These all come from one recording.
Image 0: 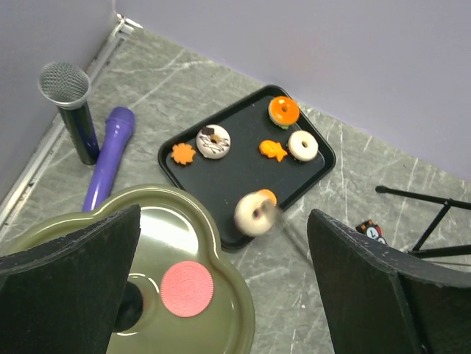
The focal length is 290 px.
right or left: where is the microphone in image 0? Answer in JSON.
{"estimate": "left"}
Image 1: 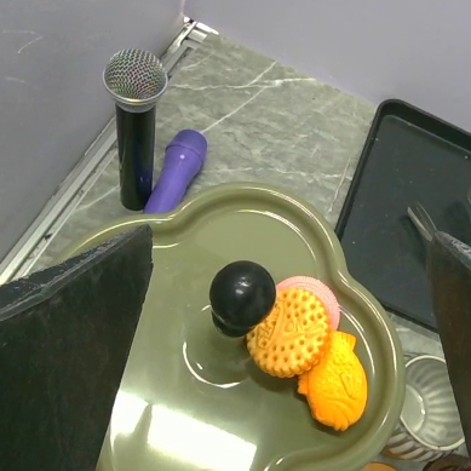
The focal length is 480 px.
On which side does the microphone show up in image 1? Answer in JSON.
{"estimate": "left"}
